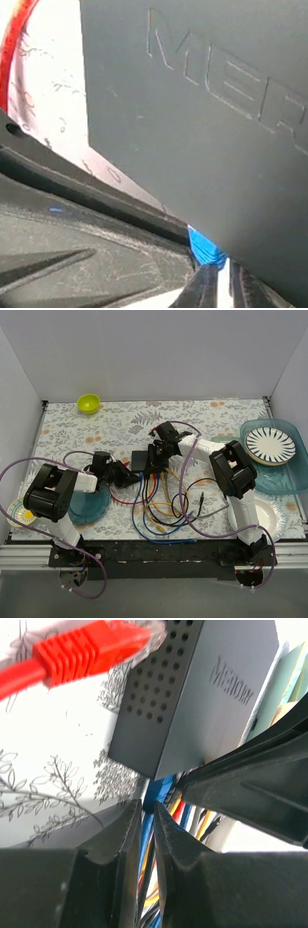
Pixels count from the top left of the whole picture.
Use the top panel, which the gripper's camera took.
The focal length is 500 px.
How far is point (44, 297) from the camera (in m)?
0.161
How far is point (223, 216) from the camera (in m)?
0.127
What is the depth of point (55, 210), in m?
0.148
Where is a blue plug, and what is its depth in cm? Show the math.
Pixel: (207, 248)
Edge pixels: (188, 238), (222, 267)
Span in the image = √((222 - 188)² + (267 - 238)²) = 45 px
Actual span ≈ 1.4 cm
Depth = focal length · actual span / span in the image = 500 · 1.4 / 45 = 15.6 cm
